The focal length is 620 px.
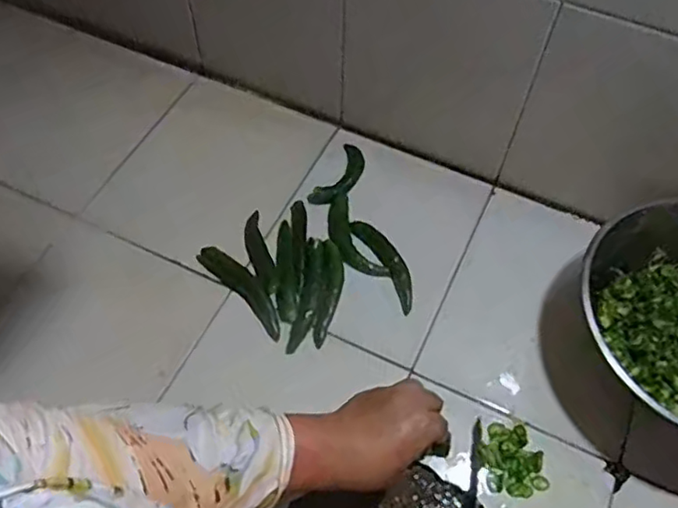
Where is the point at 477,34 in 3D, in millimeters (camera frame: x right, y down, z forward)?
(154, -244, 686)

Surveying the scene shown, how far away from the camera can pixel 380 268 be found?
652 millimetres

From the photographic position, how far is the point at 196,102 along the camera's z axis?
0.786 m

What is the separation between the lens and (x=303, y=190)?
2.342ft

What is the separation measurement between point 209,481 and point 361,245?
0.334m

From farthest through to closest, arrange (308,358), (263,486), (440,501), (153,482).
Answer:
1. (308,358)
2. (440,501)
3. (263,486)
4. (153,482)

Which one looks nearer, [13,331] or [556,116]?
[13,331]

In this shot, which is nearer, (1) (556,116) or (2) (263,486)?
(2) (263,486)

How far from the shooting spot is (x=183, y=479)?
1.247 ft

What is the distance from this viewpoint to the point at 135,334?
0.626 m

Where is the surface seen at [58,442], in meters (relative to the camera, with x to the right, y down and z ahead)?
(-0.157, 0.106, 0.345)

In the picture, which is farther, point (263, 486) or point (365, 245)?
point (365, 245)

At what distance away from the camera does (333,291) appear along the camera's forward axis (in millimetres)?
625

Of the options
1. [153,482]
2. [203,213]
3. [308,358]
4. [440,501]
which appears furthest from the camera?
[203,213]

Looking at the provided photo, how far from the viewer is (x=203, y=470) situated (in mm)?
392

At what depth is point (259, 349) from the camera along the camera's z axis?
61.6cm

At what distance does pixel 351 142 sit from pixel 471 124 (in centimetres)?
15.1

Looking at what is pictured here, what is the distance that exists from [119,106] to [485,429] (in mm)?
636

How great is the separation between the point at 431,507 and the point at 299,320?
0.212 m

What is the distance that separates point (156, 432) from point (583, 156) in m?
0.624

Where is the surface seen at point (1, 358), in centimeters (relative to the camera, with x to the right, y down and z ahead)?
(-33.3, 10.3, 61.0)

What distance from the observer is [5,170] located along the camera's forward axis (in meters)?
0.839

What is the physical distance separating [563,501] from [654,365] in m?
0.148
